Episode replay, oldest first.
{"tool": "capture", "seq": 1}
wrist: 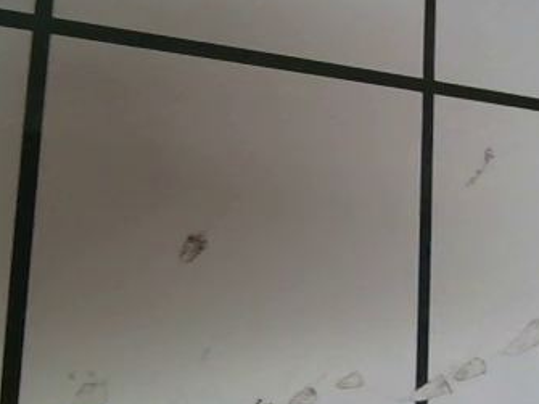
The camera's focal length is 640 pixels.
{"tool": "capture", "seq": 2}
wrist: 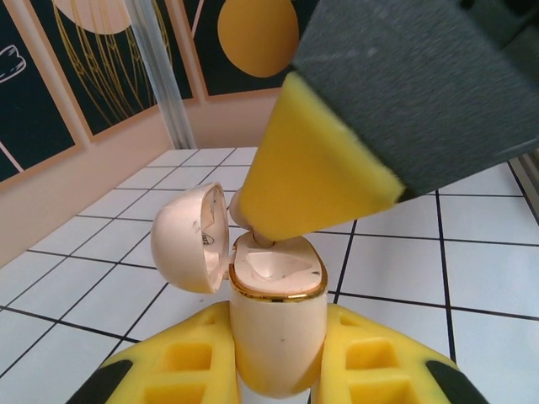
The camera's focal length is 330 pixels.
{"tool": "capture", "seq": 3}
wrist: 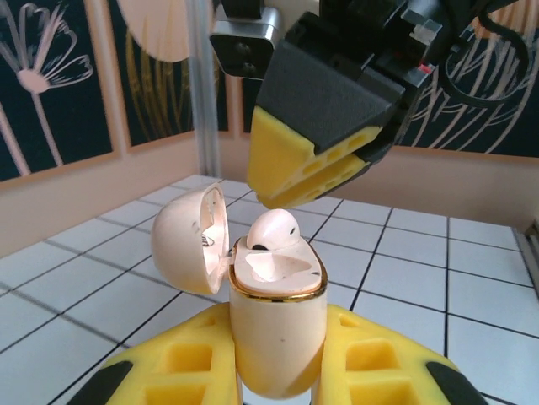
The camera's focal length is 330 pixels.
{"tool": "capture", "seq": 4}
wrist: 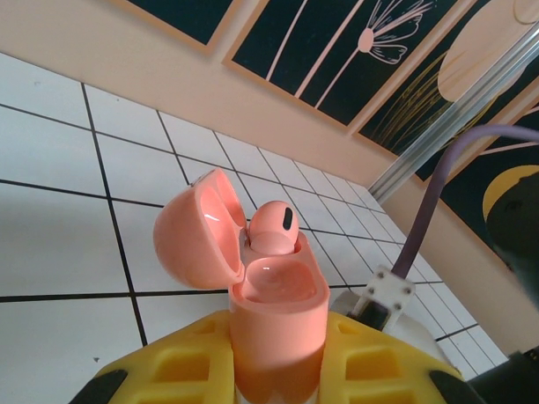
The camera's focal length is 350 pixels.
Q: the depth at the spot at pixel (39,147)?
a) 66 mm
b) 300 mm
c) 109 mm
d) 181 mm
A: b
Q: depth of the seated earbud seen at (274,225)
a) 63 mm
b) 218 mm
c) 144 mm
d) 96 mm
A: d
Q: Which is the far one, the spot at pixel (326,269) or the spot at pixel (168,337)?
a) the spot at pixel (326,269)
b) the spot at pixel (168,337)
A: a
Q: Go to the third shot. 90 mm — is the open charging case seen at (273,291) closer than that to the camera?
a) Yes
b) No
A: a
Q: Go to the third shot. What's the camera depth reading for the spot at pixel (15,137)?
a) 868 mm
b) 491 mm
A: b
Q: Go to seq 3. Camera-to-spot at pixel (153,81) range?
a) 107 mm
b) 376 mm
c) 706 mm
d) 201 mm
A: c
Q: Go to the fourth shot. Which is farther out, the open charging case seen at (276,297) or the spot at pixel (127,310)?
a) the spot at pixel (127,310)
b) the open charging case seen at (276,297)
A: a
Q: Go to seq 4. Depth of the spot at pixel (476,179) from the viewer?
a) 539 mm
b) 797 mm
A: b
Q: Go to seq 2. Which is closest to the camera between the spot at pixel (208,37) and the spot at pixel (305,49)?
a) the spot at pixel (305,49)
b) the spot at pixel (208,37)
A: a
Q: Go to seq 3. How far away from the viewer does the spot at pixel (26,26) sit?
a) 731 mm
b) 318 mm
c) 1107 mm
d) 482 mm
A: d
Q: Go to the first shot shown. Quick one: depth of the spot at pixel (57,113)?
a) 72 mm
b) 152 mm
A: b
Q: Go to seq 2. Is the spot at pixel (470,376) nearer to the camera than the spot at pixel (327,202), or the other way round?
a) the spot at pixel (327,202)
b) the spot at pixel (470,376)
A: a
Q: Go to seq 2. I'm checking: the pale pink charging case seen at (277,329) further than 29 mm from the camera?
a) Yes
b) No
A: a
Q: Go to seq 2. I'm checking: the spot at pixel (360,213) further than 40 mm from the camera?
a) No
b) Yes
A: b
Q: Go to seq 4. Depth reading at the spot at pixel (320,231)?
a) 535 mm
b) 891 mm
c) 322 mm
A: a
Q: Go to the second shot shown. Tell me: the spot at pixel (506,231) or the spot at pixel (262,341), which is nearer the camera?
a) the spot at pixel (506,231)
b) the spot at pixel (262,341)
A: b
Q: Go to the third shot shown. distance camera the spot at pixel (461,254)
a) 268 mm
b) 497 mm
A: b
